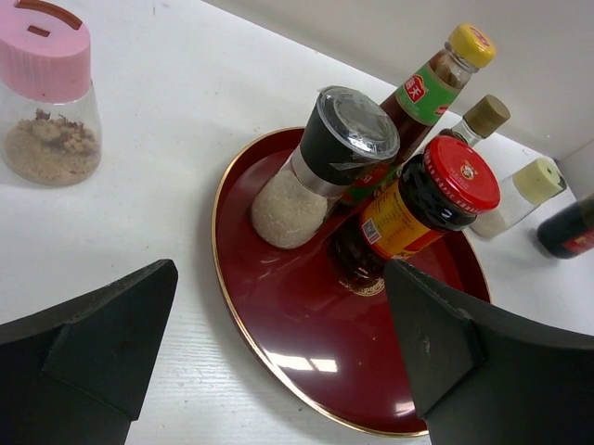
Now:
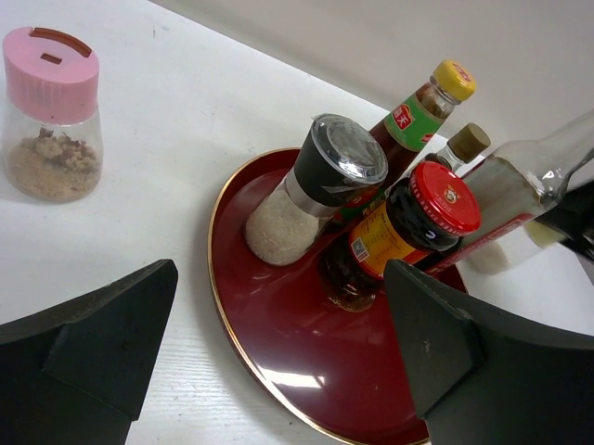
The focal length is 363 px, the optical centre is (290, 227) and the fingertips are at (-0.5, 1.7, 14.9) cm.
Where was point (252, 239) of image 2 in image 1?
[259, 222]
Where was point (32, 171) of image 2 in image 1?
[30, 155]
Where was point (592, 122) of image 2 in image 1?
out of view
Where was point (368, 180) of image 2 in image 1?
[378, 155]
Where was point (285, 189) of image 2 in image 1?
[291, 169]
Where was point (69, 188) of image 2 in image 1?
[68, 171]
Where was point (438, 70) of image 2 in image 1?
[454, 36]
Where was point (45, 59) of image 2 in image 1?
[33, 32]
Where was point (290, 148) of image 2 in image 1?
[297, 127]
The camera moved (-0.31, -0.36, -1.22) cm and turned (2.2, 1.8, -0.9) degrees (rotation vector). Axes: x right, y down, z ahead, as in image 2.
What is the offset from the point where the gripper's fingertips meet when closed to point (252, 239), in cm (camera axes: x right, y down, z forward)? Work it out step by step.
Same point in image 1: (259, 222)
Lens distortion: small
With the camera's turn undone = (259, 222) rotated by (-2.2, -1.8, 0.9) degrees = (247, 235)
Disparity in x = 247 - 252 = -5 px, too small to triangulate
Depth by eye ≈ 31.3 cm
Right of the camera = (x - centre x) × depth / focal length = (252 - 290) × 31.3 / 363 = -3.3 cm
Down from the camera = (y - centre y) × depth / focal length = (239 - 227) × 31.3 / 363 = 1.0 cm
From the fingertips = (right, down, depth) - fingertips = (-3.3, 1.0, 31.3) - (-0.5, 1.7, 14.9) = (-2.8, -0.7, 16.4) cm
Between the fingers? no
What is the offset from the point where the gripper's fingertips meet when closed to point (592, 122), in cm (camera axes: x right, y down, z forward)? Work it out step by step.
Same point in image 1: out of view, so can't triangulate
Depth by eye ≈ 25.7 cm
Right of the camera ≈ 21.7 cm
Down from the camera ≈ -7.5 cm
From the fingertips = (right, down, depth) - fingertips = (21.7, -7.5, 25.7) - (-0.5, 1.7, 14.9) = (22.2, -9.2, 10.8) cm
Between the fingers? no
